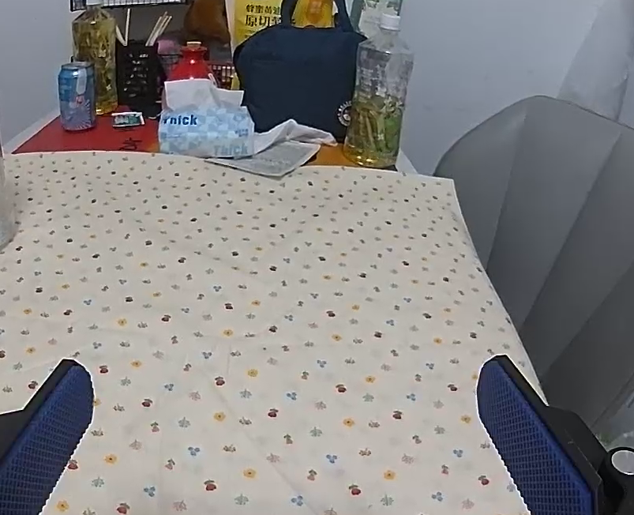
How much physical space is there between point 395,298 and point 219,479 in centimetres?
24.9

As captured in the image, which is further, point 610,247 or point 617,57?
point 617,57

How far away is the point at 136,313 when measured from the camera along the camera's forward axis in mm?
392

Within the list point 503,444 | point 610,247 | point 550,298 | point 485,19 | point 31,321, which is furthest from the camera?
point 485,19

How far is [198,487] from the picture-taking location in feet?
0.879

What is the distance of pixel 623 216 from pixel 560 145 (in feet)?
0.542

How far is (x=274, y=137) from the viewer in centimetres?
74.2

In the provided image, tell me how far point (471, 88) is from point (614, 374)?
31.82 inches

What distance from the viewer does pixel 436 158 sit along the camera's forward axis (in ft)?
3.970

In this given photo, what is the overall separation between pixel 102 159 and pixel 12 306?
1.076 feet

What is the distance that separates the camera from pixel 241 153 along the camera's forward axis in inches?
27.13

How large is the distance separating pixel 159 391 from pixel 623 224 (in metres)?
0.641

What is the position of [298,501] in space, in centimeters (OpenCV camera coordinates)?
(-0.9, 14.9, 27.1)

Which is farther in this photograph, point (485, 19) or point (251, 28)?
point (485, 19)

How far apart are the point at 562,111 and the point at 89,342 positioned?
0.768 metres

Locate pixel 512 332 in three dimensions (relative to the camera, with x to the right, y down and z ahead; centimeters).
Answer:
(18.9, 7.3, 44.0)

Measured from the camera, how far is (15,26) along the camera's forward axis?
91.7cm

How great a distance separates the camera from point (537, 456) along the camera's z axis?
8.5 cm

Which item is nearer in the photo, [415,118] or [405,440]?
[405,440]

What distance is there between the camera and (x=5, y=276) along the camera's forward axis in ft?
1.313

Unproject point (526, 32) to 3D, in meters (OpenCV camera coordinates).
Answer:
(0.535, -0.550, 1.044)

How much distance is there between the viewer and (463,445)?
32.0 centimetres

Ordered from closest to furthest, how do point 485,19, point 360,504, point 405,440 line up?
point 360,504 → point 405,440 → point 485,19
